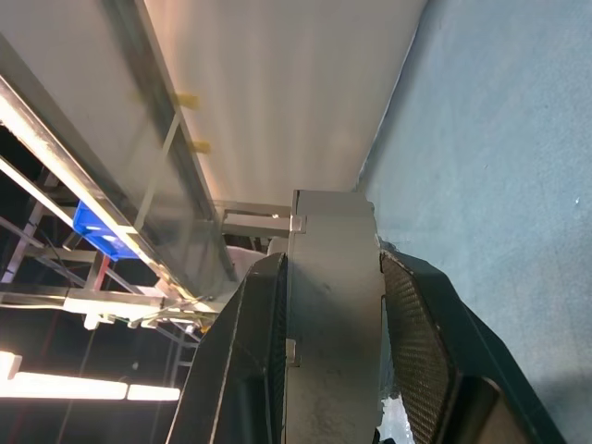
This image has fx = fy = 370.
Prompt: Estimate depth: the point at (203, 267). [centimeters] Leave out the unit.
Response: 101

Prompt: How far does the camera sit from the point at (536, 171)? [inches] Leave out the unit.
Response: 9

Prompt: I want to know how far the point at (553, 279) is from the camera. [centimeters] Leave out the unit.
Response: 19

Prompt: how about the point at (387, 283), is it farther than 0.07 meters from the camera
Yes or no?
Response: yes

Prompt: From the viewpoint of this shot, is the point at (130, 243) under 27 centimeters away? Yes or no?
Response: no

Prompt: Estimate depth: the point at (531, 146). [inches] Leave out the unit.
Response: 9

